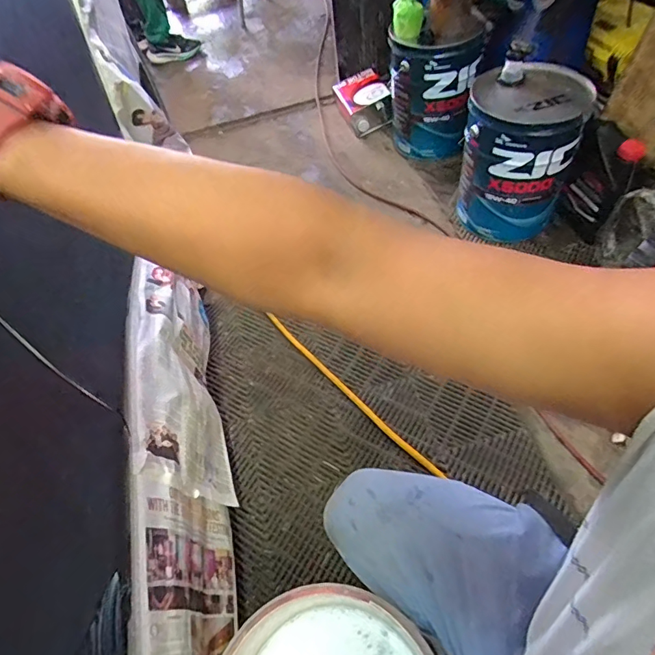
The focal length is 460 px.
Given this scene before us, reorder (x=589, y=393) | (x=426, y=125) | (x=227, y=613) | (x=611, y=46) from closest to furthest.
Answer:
(x=589, y=393) → (x=227, y=613) → (x=611, y=46) → (x=426, y=125)

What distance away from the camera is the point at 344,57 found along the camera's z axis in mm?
1841

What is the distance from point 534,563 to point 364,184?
133.2 centimetres

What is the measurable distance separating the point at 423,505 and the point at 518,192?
90.3cm

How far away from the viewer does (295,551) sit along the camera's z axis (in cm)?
93.9

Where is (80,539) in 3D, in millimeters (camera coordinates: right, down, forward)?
(-243, 208, 451)

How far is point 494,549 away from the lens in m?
0.572

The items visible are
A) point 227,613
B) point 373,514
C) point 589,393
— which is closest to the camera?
point 589,393

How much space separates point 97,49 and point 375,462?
104.9 centimetres

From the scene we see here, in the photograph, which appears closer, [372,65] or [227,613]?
[227,613]

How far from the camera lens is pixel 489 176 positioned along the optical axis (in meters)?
1.214

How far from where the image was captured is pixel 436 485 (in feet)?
2.185

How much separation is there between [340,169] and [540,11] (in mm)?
741

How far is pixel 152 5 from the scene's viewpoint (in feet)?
6.913

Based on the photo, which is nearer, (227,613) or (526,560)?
(526,560)

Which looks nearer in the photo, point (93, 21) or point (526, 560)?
point (526, 560)

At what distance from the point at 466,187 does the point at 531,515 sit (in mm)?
955

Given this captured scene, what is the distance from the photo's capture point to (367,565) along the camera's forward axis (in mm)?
635

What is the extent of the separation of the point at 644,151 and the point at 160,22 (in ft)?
7.212

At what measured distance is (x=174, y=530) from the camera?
2.230ft

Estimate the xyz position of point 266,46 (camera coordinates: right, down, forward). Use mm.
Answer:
(-333, -1525, 2490)

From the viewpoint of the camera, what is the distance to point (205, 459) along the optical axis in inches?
34.15

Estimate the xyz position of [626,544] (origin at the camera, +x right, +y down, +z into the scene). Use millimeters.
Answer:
(160, 116, 246)
